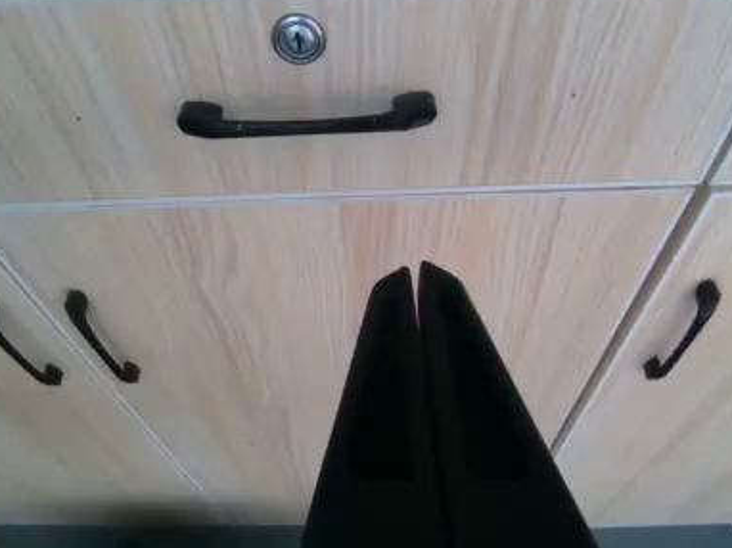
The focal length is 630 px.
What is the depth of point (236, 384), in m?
0.62
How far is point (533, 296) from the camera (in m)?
0.50
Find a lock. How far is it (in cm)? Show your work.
Pixel: (301, 37)
Opposite edges: (271, 39), (324, 39)
Size in the image = 324 - 271 = 53 px
True size ~ 2.5 cm
Depth = focal length * true size / size in the image = 630 * 2.5 / 53 = 29.7 cm
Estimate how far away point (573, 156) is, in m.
0.38
